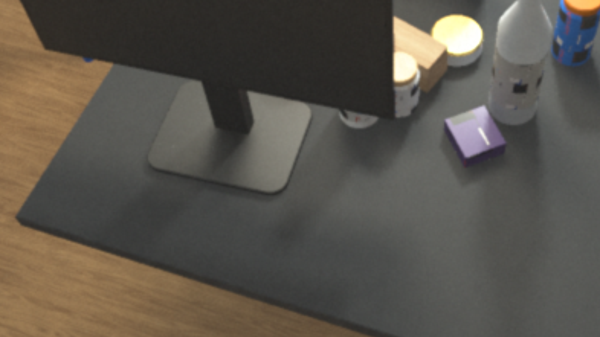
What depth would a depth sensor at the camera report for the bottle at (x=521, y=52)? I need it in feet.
4.2 feet.
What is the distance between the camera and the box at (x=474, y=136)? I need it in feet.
4.5 feet.
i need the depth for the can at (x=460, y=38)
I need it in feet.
4.8 feet.
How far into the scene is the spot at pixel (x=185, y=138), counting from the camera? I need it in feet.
4.7 feet.
